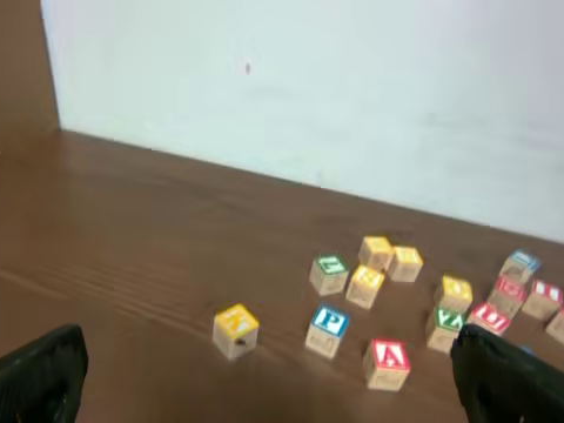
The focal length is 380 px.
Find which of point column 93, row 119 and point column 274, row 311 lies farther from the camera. Point column 93, row 119.
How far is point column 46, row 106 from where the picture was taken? ~25.8 inches.
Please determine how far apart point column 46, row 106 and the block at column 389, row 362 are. ~26.9 inches.
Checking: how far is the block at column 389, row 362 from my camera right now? ~12.9 inches.
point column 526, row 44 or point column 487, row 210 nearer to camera Point column 526, row 44.
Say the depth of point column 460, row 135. ~22.0 inches.
